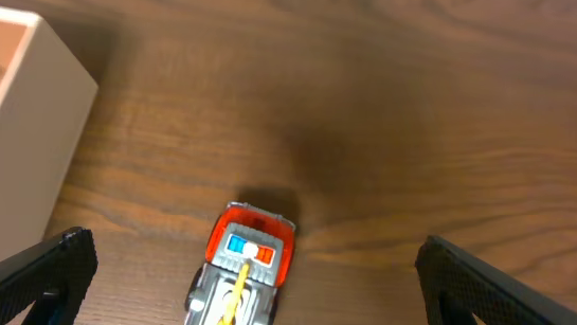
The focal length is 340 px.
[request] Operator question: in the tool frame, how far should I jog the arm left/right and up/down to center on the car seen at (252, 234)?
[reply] 0.1 cm to the left; 7.7 cm down
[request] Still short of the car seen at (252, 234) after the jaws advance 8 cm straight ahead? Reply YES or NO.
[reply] YES
